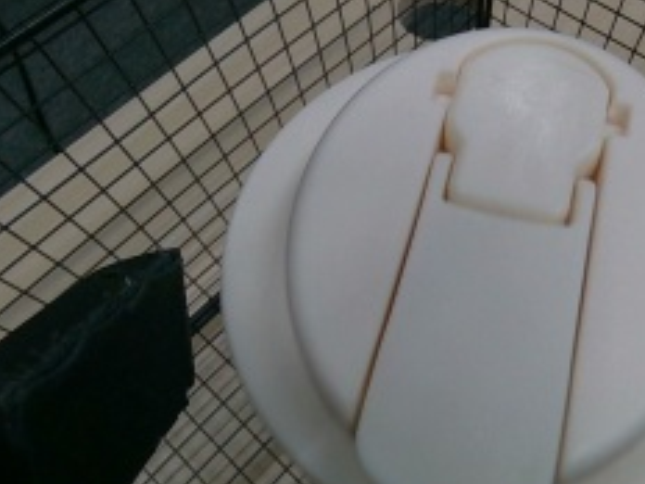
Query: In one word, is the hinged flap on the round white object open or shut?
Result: Shut
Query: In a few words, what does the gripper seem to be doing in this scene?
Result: Reaching into a wire basket
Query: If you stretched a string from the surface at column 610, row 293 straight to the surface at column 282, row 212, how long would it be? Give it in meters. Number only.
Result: 0.047
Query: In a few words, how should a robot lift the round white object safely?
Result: Grip its sides, not the flap
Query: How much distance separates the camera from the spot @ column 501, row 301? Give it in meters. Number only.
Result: 0.070
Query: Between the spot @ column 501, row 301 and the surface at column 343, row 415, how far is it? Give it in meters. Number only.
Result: 0.023
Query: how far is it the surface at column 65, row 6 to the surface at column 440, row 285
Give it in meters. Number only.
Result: 0.127
